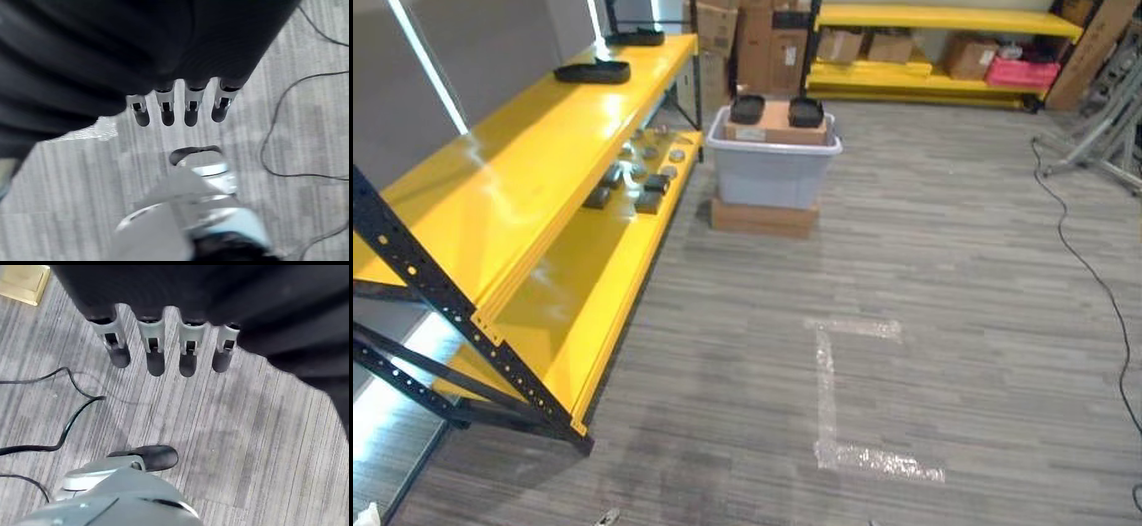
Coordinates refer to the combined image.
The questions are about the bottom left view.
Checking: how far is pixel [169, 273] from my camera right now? Pixel [169, 273] appears at a camera distance of 0.073 m.
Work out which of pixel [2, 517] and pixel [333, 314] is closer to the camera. Of pixel [333, 314] and pixel [2, 517], the one nearer the lens is pixel [333, 314].
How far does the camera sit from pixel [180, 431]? Seen from the camera, pixel [180, 431] lies at a depth of 0.653 m.
